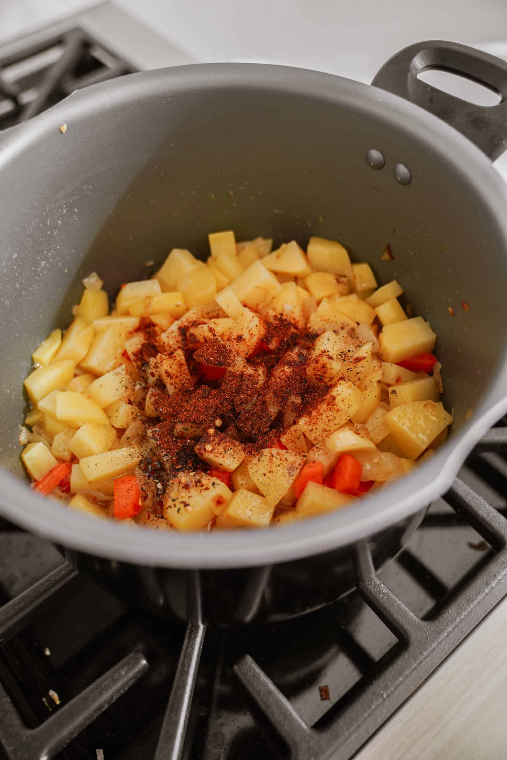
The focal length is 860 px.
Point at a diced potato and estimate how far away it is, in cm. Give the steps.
Pixel: (331, 411)
Edges: (305, 434), (357, 388)
Apparent size = √((357 − 305)² + (434 − 388)²) = 69 px
Actual size ≈ 2.9 cm
Distance = focal length × actual size / apparent size = 860 × 2.9 / 69 = 36.1 cm
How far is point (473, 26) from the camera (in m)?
0.495
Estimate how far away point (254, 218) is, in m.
0.426
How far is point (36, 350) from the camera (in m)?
0.400
